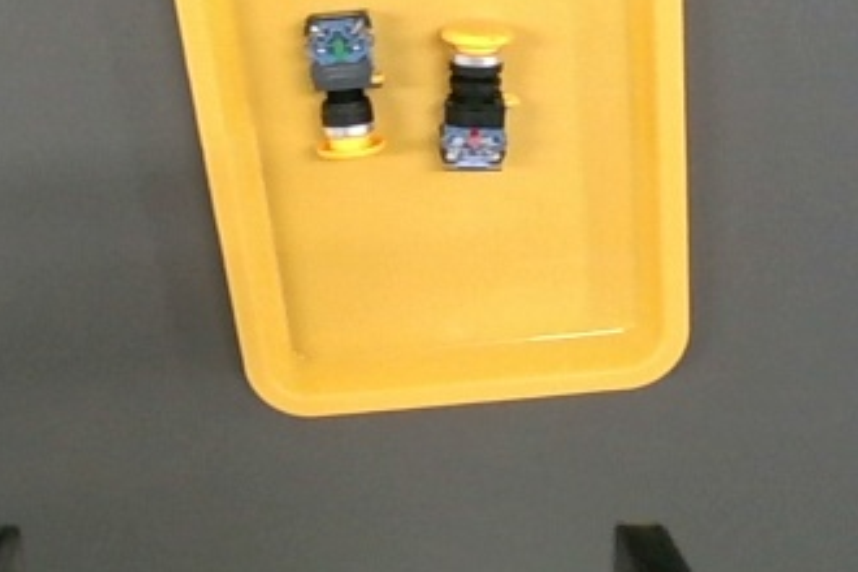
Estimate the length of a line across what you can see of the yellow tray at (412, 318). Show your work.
Actual size: about 26.6 cm
Opposite edges: (200, 139), (683, 87)
Size in the image = sqrt((683 - 200)^2 + (139 - 87)^2) = 486 px
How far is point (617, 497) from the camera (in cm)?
66.1
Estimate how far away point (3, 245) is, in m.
0.622
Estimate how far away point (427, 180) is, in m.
0.593
